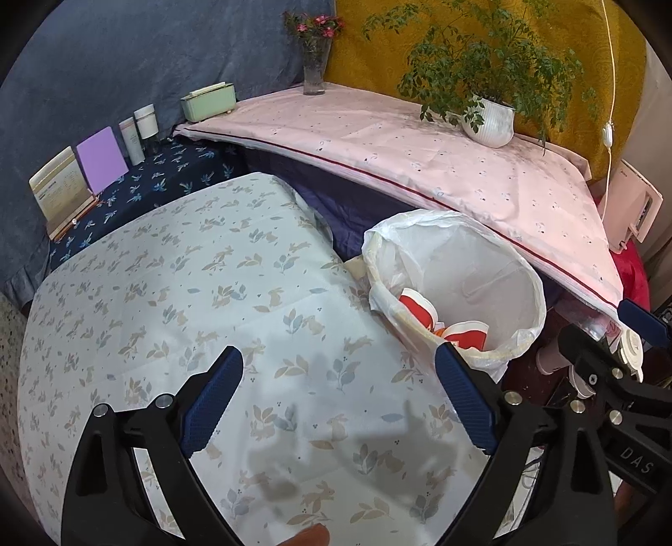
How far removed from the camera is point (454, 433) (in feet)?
0.606

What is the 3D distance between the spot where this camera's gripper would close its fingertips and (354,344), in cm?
12.2

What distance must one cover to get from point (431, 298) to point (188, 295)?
40.1 centimetres

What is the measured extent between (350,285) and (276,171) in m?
0.613

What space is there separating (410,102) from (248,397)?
43.96 inches

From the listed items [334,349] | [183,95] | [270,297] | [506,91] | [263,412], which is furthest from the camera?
[183,95]

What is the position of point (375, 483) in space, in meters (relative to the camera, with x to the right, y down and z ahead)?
(0.032, 0.175, 0.161)

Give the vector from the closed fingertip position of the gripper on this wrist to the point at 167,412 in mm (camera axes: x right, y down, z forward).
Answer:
(-54, 10, -70)

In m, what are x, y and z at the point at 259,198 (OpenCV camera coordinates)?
(-0.133, -0.128, 0.421)

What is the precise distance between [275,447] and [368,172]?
1.391 ft

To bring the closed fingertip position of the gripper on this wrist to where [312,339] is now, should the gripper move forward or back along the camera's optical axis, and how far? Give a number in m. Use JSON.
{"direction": "forward", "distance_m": 0.122}

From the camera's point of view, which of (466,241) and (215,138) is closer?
(466,241)

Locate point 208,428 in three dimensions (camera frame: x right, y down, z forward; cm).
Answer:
(-4.7, 5.7, 7.4)

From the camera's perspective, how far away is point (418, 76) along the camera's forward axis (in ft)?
1.718

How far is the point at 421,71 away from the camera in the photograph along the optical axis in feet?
1.659

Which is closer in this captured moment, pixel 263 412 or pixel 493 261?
pixel 263 412

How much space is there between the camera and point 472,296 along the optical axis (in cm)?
41.3

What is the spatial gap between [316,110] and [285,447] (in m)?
0.865

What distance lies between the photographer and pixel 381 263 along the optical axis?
0.325 m

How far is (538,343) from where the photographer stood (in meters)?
0.505

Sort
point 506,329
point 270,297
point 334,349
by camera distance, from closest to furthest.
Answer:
point 334,349, point 270,297, point 506,329

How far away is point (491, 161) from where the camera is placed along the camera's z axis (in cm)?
49.9

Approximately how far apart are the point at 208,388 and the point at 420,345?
19.9cm

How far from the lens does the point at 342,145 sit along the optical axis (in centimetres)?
46.0

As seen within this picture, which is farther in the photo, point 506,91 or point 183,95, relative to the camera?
point 183,95

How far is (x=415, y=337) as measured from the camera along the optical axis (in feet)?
0.745

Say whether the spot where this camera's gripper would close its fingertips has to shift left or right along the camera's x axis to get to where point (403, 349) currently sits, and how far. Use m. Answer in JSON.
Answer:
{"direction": "right", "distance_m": 0.067}
